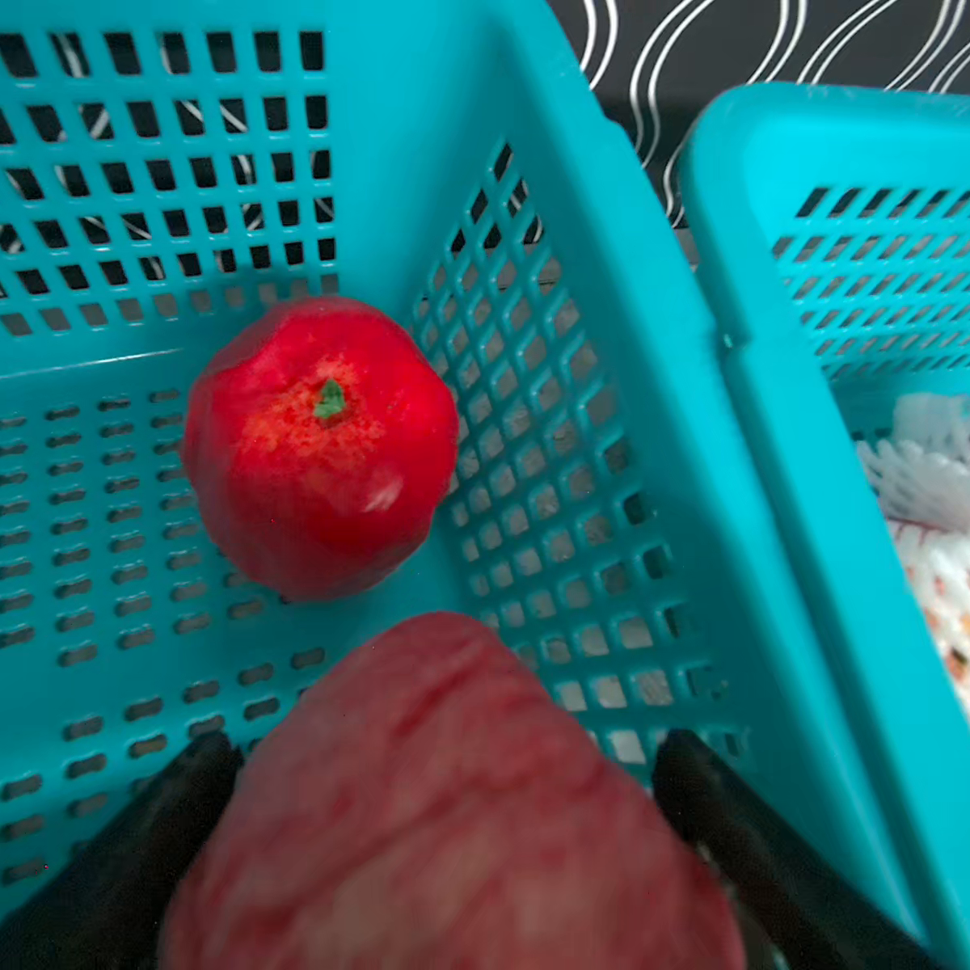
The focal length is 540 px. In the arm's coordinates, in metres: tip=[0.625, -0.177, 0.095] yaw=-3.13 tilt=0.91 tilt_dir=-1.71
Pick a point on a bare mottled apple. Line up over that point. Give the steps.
Bare mottled apple: pixel (444, 830)
Spot straight below the gripper: (452, 765)
Gap right in the image ≈ -0.007 m
Gap up in the image ≈ -0.004 m
Image right, in the arm's axes = (cos(yaw), sin(yaw)) = (cos(-3.13), sin(-3.13)) = (-1.000, -0.012)
Image up, in the arm's axes = (-sin(yaw), cos(yaw)) = (0.012, -1.000)
Move = gap right * image right + gap up * image up = -0.007 * (-1.000, -0.012) + (-0.004) * (0.012, -1.000) = (0.007, 0.004) m
New position = tip + move = (0.625, -0.177) + (0.007, 0.004) = (0.632, -0.173) m
Distance to move = sqrt(0.007^2 + 0.004^2) = 0.008 m
Already lined up (within 0.02 m)? 0.008 < 0.02, so yes
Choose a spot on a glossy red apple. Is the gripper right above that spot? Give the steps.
Glossy red apple: pixel (318, 446)
Spot straight below the gripper: (452, 765)
Gap right in the image ≈ -0.028 m
Gap up in the image ≈ 0.057 m
Image right, in the arm's axes = (cos(yaw), sin(yaw)) = (cos(-3.13), sin(-3.13)) = (-1.000, -0.012)
Image up, in the arm's axes = (-sin(yaw), cos(yaw)) = (0.012, -1.000)
Move = gap right * image right + gap up * image up = -0.028 * (-1.000, -0.012) + 0.057 * (0.012, -1.000) = (0.029, -0.057) m
New position = tip + move = (0.625, -0.177) + (0.029, -0.057) = (0.654, -0.234) m
Distance to move = sqrt(0.029^2 + (-0.057)^2) = 0.064 m
Lined up (within 0.02 m)? 0.064 >= 0.02, so no
